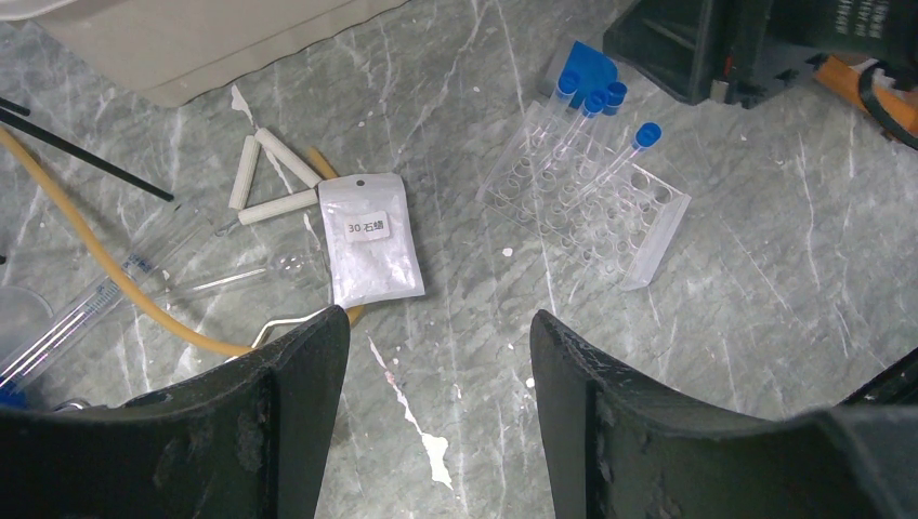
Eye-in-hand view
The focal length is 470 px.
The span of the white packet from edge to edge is 5.7 centimetres.
